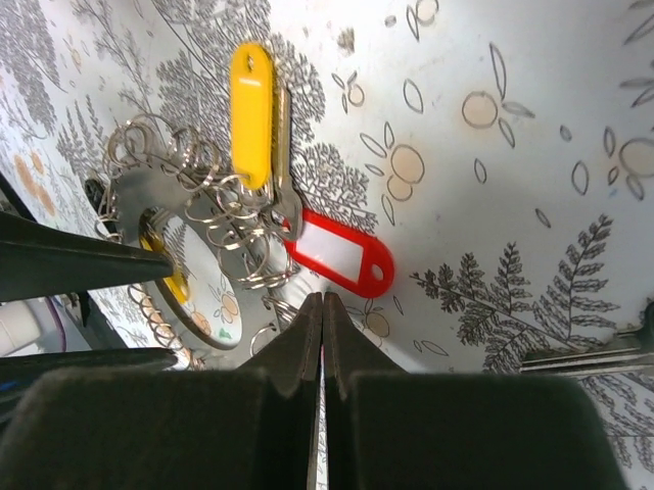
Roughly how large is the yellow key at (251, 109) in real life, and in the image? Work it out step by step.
Physical size ≈ 4.8 cm
Opposite edges: (251, 43), (251, 189)
Size in the image = 189 − 43 = 146 px
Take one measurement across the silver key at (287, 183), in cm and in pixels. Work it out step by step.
Physical size ≈ 5.3 cm
Opposite edges: (287, 89), (287, 239)
Size in the image = 239 − 89 = 150 px
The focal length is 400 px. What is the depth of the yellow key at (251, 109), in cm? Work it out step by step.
Depth = focal length × physical size ÷ size in the image = 400 × 4.8 ÷ 146 = 13.2 cm
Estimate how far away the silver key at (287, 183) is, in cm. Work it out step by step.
Depth = focal length × physical size ÷ size in the image = 400 × 5.3 ÷ 150 = 14.1 cm
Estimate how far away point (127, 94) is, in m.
0.194
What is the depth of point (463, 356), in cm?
12.5
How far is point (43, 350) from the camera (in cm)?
76.6
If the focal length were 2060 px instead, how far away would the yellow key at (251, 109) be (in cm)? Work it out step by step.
Depth = focal length × physical size ÷ size in the image = 2060 × 4.8 ÷ 146 = 67.7 cm
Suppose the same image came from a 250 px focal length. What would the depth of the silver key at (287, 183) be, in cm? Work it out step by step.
Depth = focal length × physical size ÷ size in the image = 250 × 5.3 ÷ 150 = 8.8 cm
